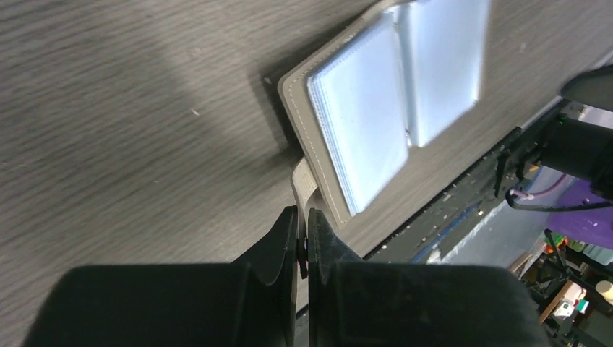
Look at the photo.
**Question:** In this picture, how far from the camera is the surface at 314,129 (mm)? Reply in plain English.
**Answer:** The distance from the camera to the surface at 314,129 is 148 millimeters.

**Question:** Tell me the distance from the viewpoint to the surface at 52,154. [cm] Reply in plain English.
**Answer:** In camera coordinates, the surface at 52,154 has a depth of 10 centimeters.

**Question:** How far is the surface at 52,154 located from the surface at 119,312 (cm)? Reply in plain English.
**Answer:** The straight-line distance between the surface at 52,154 and the surface at 119,312 is 10 centimeters.

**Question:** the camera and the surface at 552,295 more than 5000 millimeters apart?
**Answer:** no

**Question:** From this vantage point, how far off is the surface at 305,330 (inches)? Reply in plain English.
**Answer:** The distance between the lens and the surface at 305,330 is 10 inches.

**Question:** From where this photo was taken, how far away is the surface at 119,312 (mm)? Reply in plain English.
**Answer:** The surface at 119,312 is at a depth of 31 millimeters.

